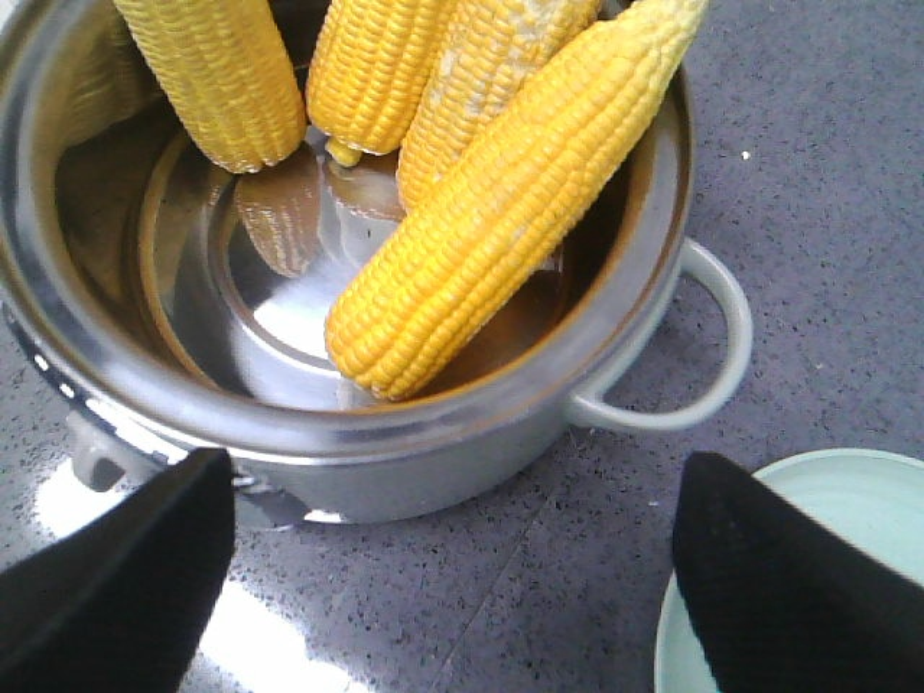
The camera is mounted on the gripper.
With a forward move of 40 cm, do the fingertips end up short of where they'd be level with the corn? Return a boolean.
False
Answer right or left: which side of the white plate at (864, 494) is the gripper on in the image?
left
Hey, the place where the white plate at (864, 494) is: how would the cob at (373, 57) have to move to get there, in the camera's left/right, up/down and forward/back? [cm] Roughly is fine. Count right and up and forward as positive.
(22, -18, 5)
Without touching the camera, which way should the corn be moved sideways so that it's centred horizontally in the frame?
right
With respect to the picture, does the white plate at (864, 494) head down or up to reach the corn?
up
